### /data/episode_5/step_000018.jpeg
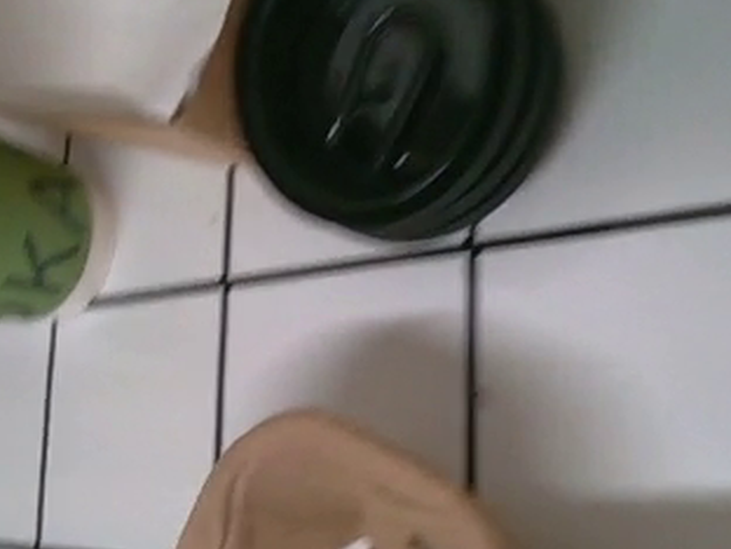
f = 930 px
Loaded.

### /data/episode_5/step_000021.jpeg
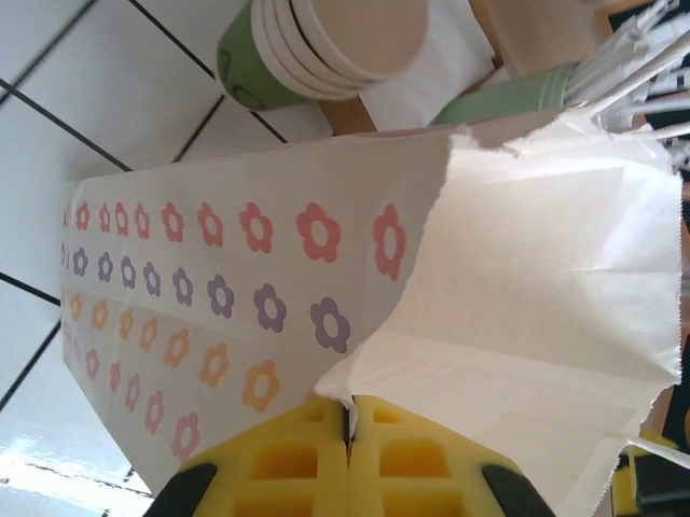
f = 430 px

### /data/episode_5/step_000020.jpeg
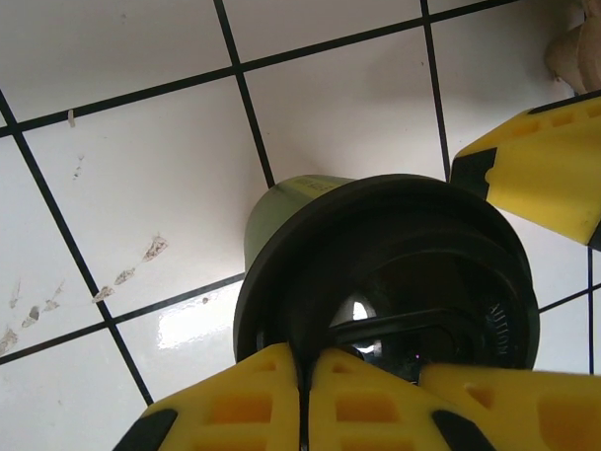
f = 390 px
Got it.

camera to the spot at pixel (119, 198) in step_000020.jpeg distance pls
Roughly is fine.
I'd estimate 18 cm.
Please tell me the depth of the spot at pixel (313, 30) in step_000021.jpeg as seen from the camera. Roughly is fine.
Around 21 cm.
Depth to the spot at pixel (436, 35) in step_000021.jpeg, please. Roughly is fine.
Around 42 cm.
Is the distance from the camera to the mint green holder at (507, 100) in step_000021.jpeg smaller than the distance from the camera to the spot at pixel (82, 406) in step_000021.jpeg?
no
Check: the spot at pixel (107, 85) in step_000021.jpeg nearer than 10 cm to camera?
no
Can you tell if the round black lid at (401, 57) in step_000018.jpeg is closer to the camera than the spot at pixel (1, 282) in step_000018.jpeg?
yes
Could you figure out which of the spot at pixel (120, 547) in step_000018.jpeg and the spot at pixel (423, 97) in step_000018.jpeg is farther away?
The spot at pixel (120, 547) in step_000018.jpeg, I'd say.
